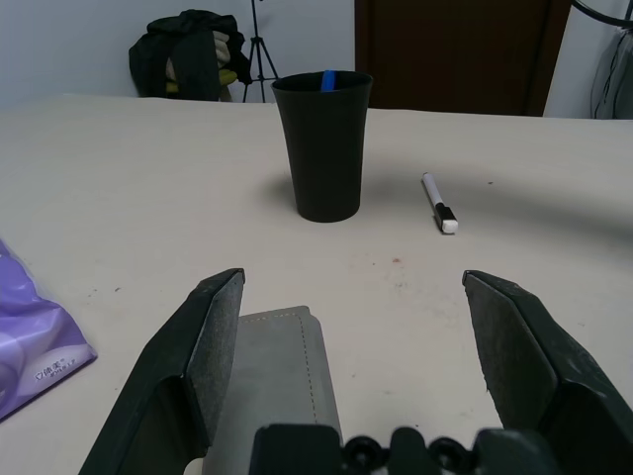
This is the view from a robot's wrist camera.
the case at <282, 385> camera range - 180 mm
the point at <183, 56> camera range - 1519 mm
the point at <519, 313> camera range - 90 mm
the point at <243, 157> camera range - 507 mm
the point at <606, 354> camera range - 212 mm
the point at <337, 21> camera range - 2247 mm
